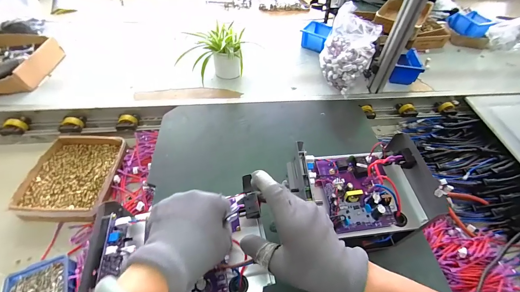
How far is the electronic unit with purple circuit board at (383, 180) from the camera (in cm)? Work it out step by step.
Endpoints: (288, 184), (439, 184)
True size ≈ 26.1 cm
Size in pixels = 439 − 288 = 151 px
Focal length ≈ 250 px
Distance from the camera = focal length × true size / size in pixels = 250 × 26.1 / 151 = 43.2 cm
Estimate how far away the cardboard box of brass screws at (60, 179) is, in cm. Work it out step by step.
Endpoints: (9, 209), (124, 140)
True size ≈ 34.5 cm
Size in pixels = √((124 − 9)² + (209 − 140)²) = 134 px
Distance from the camera = focal length × true size / size in pixels = 250 × 34.5 / 134 = 64.4 cm
